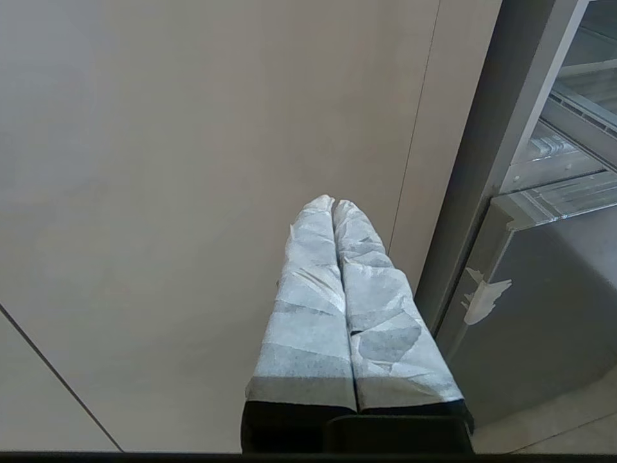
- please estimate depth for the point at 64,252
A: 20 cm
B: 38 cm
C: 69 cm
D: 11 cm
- B
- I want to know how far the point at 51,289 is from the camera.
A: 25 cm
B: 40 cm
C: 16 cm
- B
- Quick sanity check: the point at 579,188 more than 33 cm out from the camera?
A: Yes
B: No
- A
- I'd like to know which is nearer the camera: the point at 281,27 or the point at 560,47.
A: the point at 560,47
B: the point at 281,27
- B
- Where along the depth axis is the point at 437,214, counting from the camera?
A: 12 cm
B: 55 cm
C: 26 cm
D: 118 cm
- B
